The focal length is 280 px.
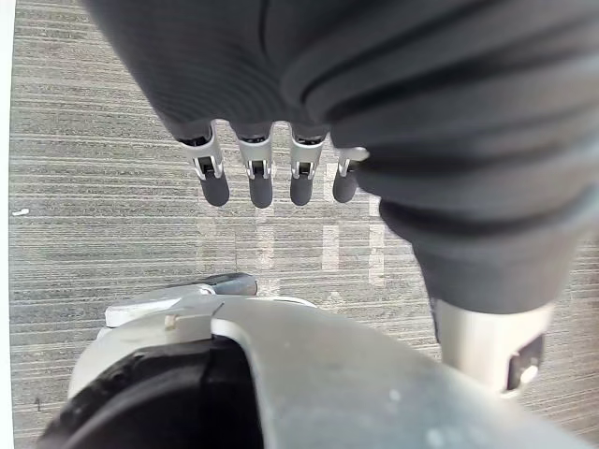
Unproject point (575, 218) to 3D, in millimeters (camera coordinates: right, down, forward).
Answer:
(51, -3, 54)

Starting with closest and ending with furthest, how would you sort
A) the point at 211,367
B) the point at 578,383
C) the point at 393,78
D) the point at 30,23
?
the point at 393,78 → the point at 211,367 → the point at 30,23 → the point at 578,383

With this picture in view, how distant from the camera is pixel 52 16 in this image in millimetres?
517

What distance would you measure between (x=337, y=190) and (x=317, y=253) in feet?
1.48

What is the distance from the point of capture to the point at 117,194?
0.55 meters

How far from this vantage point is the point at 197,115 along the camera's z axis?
78mm

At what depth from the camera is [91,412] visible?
6.3 centimetres

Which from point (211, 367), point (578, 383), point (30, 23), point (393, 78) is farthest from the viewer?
point (578, 383)

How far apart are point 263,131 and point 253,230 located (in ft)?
1.62

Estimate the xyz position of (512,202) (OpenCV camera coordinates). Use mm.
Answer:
(37, -6, 51)

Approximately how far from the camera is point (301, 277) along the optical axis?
0.62 m

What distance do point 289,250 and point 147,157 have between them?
13.29 inches

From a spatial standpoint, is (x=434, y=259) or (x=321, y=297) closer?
(x=434, y=259)

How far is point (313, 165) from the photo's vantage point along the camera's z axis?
0.16 m

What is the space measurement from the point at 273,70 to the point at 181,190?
571mm

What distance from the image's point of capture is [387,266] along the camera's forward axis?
0.68 m

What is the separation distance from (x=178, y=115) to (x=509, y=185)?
81mm

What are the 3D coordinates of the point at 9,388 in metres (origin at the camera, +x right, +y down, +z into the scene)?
(-0.553, 0.289, 0.515)

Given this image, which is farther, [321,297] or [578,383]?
[578,383]

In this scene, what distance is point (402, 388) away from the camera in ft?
0.23

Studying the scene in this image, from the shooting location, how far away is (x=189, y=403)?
6.6 centimetres

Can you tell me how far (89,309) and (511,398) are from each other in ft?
2.19
